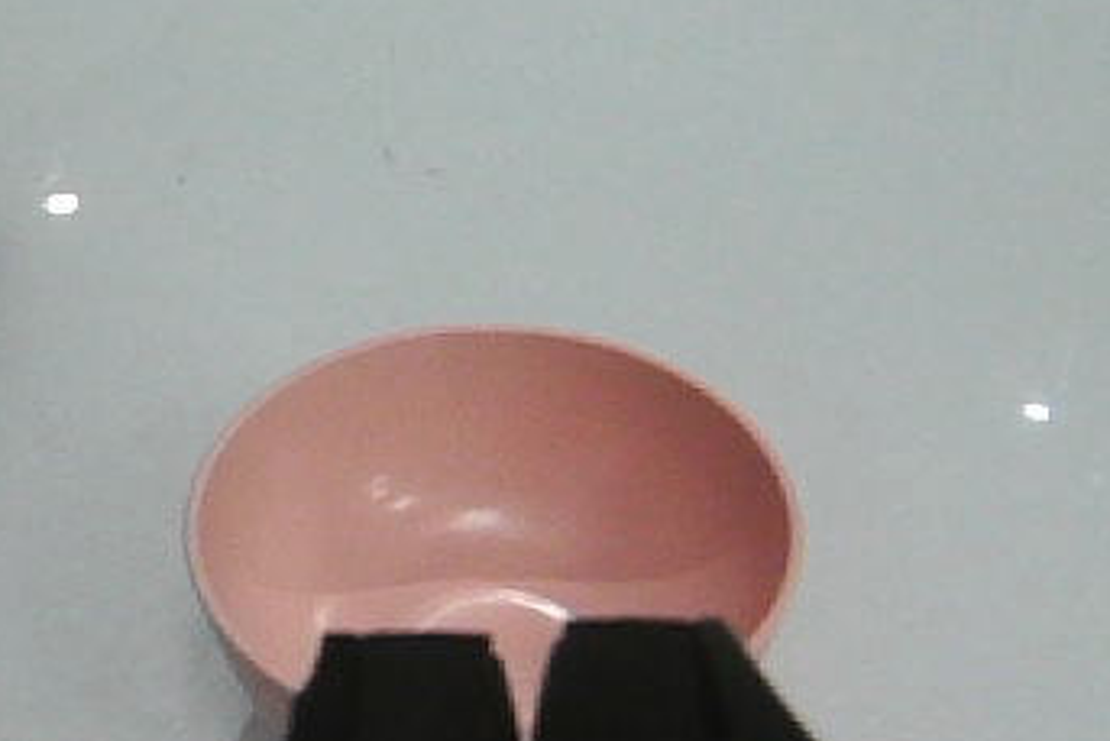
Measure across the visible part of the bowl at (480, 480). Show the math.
True size ≈ 13.3 cm
Edge pixels: (193, 509), (797, 548)
Size in pixels = √((797 − 193)² + (548 − 509)²) = 605 px
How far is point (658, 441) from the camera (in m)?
0.398
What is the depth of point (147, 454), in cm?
45.2
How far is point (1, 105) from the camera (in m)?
0.618
